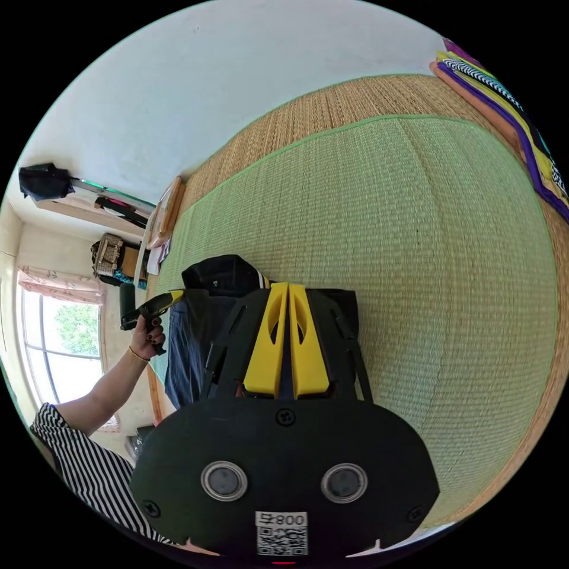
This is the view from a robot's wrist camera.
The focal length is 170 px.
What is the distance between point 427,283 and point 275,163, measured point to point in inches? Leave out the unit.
13.3

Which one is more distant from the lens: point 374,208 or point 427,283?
point 374,208

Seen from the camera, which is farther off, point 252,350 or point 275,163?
point 275,163

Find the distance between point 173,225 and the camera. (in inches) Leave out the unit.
24.7

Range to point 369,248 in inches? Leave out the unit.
6.8

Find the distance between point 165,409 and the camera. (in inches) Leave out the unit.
78.1

